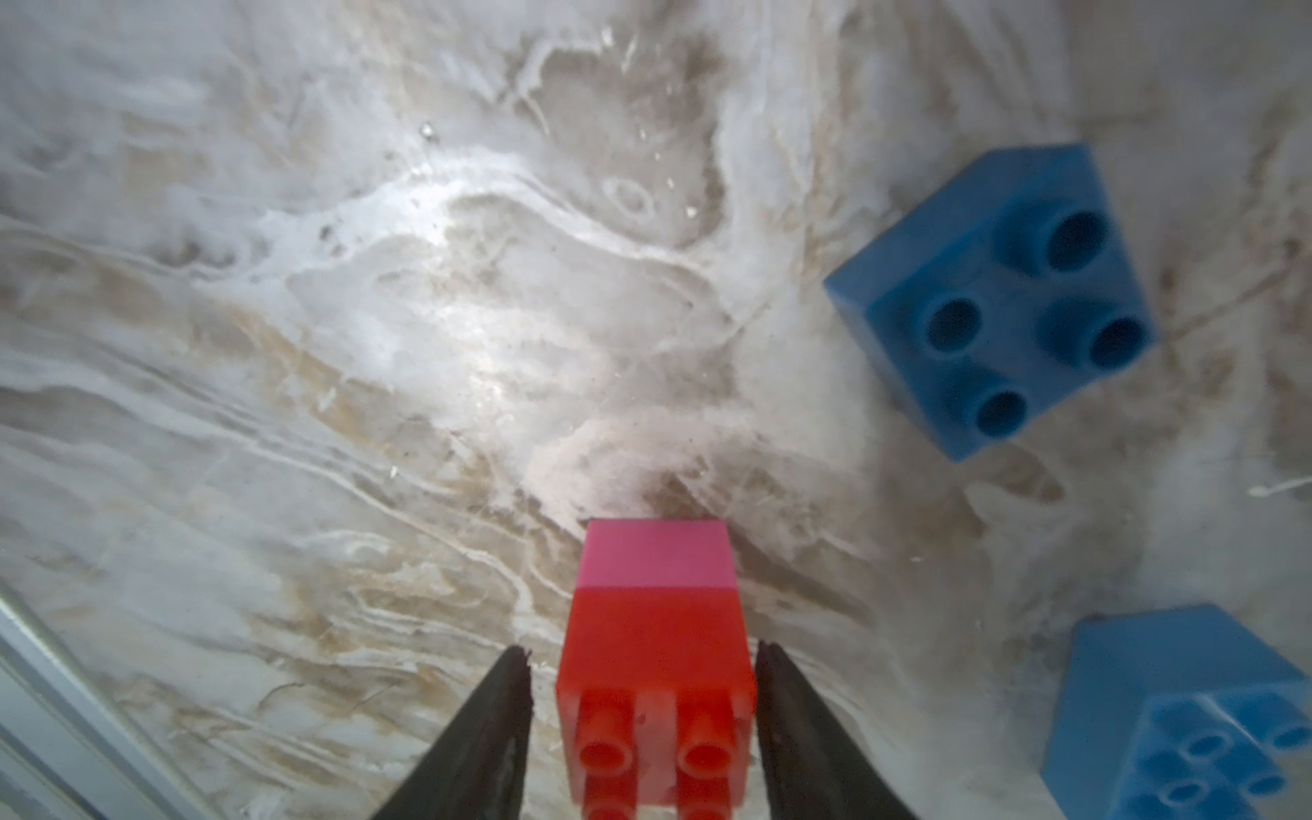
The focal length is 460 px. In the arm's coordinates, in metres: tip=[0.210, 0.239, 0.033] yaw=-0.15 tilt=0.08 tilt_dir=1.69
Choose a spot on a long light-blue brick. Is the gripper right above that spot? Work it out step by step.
Long light-blue brick: pixel (1193, 716)
Going straight down, the gripper lands at: (648, 669)
Offset right in the picture ≈ 0.116 m
Offset up in the picture ≈ -0.010 m
Picture right, in the arm's axes = (cos(yaw), sin(yaw)) = (cos(-0.15), sin(-0.15)) = (0.989, -0.149)
Picture up, in the arm's axes = (-sin(yaw), cos(yaw)) = (0.149, 0.989)
Move = offset right · picture right + offset up · picture up = 0.116 · (0.989, -0.149) + (-0.010) · (0.149, 0.989) = (0.113, -0.027) m
Target = tip + move = (0.210, 0.239) + (0.113, -0.027) = (0.323, 0.212) m
Distance to move = √(0.113² + (-0.027)²) = 0.116 m
Lined up (within 0.02 m)? 0.116 ≥ 0.02, so no
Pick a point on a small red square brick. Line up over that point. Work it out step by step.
Small red square brick: pixel (657, 682)
Going straight down, the gripper lands at: (648, 669)
Offset right in the picture ≈ 0.002 m
Offset up in the picture ≈ 0.015 m, after correcting for the viewing angle (in raw pixels, the point is below the landing spot)
Picture right, in the arm's axes = (cos(yaw), sin(yaw)) = (cos(-0.15), sin(-0.15)) = (0.989, -0.149)
Picture up, in the arm's axes = (-sin(yaw), cos(yaw)) = (0.149, 0.989)
Move = offset right · picture right + offset up · picture up = 0.002 · (0.989, -0.149) + 0.015 · (0.149, 0.989) = (0.004, 0.015) m
Target = tip + move = (0.210, 0.239) + (0.004, 0.015) = (0.214, 0.254) m
Distance to move = √(0.004² + 0.015²) = 0.016 m
Lined up before moving (within 0.02 m)? 0.016 < 0.02, so yes
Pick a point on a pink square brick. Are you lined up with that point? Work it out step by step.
Pink square brick: pixel (657, 554)
Going straight down, the gripper lands at: (648, 669)
Offset right in the picture ≈ 0.001 m
Offset up in the picture ≈ 0.019 m
Picture right, in the arm's axes = (cos(yaw), sin(yaw)) = (cos(-0.15), sin(-0.15)) = (0.989, -0.149)
Picture up, in the arm's axes = (-sin(yaw), cos(yaw)) = (0.149, 0.989)
Move = offset right · picture right + offset up · picture up = 0.001 · (0.989, -0.149) + 0.019 · (0.149, 0.989) = (0.004, 0.019) m
Target = tip + move = (0.210, 0.239) + (0.004, 0.019) = (0.214, 0.258) m
Distance to move = √(0.004² + 0.019²) = 0.019 m
Lined up (within 0.02 m)? 0.019 < 0.02, so yes
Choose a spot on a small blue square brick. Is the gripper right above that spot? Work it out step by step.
Small blue square brick: pixel (995, 305)
Going straight down, the gripper lands at: (648, 669)
Offset right in the picture ≈ 0.048 m
Offset up in the picture ≈ 0.071 m
Picture right, in the arm's axes = (cos(yaw), sin(yaw)) = (cos(-0.15), sin(-0.15)) = (0.989, -0.149)
Picture up, in the arm's axes = (-sin(yaw), cos(yaw)) = (0.149, 0.989)
Move = offset right · picture right + offset up · picture up = 0.048 · (0.989, -0.149) + 0.071 · (0.149, 0.989) = (0.058, 0.063) m
Target = tip + move = (0.210, 0.239) + (0.058, 0.063) = (0.268, 0.302) m
Distance to move = √(0.058² + 0.063²) = 0.086 m
Lined up (within 0.02 m)? 0.086 ≥ 0.02, so no
